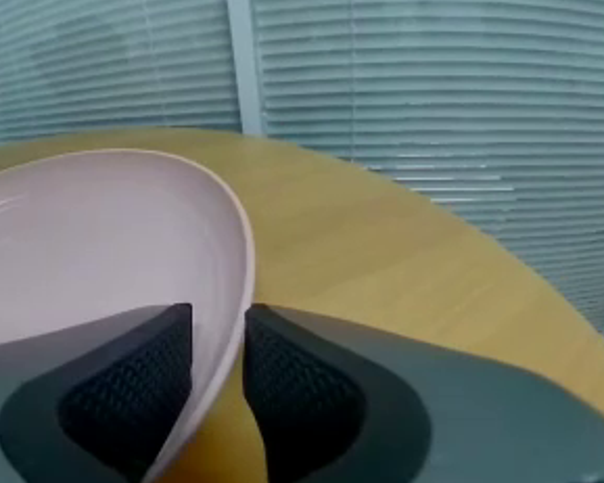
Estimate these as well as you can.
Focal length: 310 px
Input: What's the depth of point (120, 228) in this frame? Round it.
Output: ~0.15m
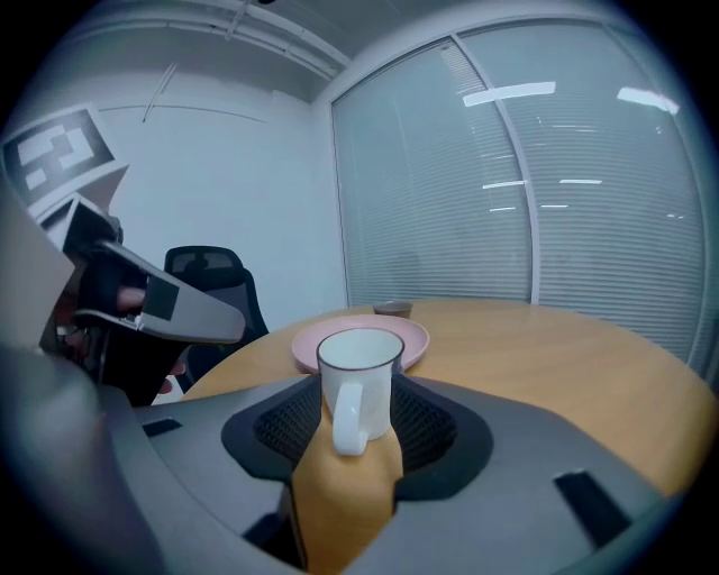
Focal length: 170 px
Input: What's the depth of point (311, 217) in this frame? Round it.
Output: ~1.16m
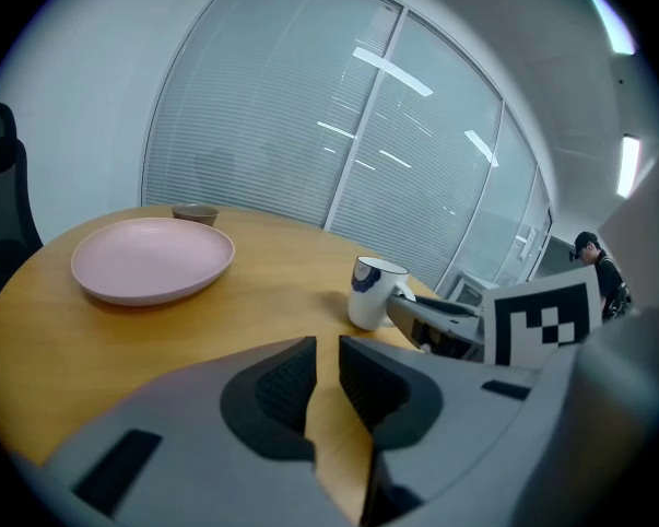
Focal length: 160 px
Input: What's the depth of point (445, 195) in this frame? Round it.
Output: ~0.87m
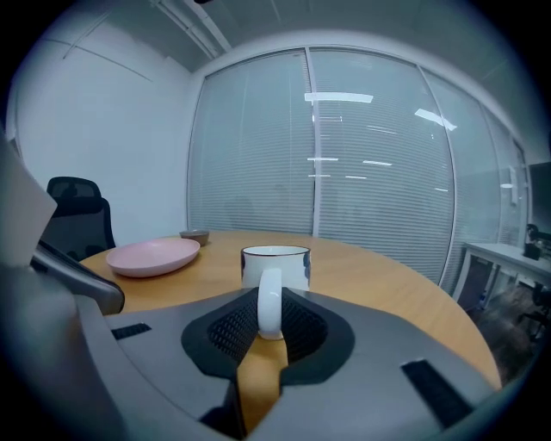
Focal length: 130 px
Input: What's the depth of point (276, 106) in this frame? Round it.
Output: ~0.72m
